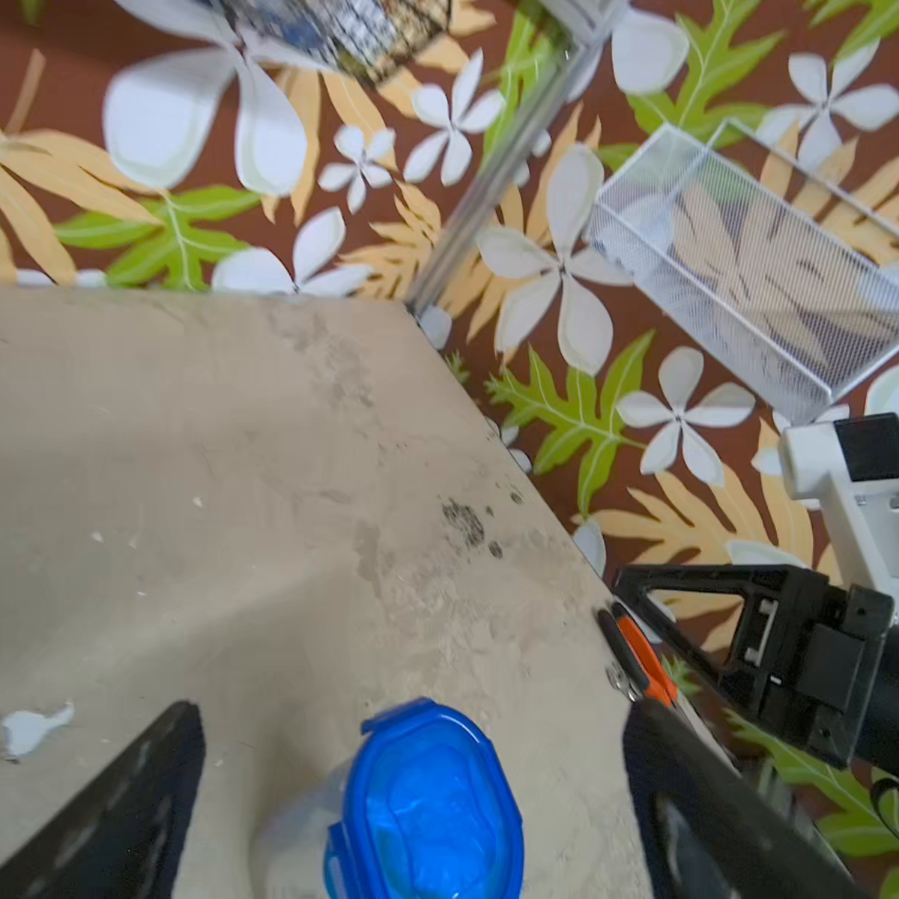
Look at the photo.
Operator: Distance from the jaw tips to the blue lid at 425,834 along the approach axis?
Robot: Looks like 5.2 cm.
Operator: pointing at the blue lid at 425,834: required horizontal and vertical move
Robot: You'd go 0.2 cm right and 13.4 cm down.
